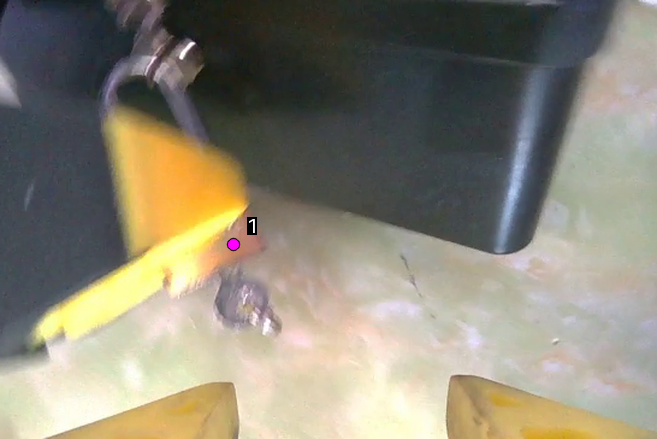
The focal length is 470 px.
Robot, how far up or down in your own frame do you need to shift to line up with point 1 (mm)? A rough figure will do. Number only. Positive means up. +9
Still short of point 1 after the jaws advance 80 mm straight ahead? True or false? False.
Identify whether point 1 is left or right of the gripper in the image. left
